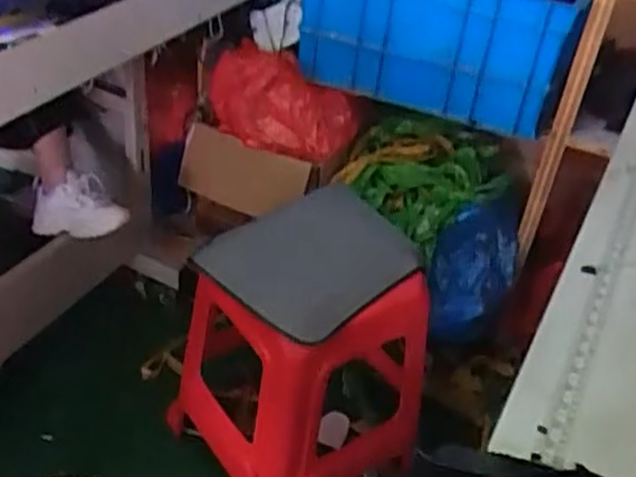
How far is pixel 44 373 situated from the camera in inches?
65.07

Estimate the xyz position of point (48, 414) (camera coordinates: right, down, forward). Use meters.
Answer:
(-0.582, 0.380, 1.593)

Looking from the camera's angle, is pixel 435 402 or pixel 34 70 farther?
pixel 435 402

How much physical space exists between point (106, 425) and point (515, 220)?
99.3 cm

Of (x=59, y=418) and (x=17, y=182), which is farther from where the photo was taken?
(x=17, y=182)

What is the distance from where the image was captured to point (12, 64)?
1220 millimetres

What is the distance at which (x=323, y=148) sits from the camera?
1907 millimetres

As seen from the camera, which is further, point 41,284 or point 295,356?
point 41,284

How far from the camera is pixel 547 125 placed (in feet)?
4.840

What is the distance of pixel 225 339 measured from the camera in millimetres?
1632

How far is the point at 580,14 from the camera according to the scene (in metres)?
1.198

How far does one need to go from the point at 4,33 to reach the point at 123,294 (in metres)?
0.899

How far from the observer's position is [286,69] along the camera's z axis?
193.1 cm

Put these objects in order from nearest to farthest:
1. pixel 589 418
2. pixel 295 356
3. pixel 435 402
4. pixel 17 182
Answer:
1. pixel 589 418
2. pixel 295 356
3. pixel 435 402
4. pixel 17 182

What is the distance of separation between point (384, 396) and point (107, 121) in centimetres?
94.5

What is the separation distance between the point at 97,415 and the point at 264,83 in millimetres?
938

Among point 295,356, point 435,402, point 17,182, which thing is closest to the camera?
point 295,356

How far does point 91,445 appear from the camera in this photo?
5.152ft

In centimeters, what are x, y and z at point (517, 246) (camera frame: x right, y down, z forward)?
(44.4, 1.8, 166.9)

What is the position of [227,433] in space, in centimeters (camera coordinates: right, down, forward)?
(-17.6, 38.1, 145.1)

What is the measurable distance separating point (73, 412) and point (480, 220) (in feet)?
3.279

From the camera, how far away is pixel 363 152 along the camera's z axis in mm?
1856

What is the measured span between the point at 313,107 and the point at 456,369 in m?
0.745
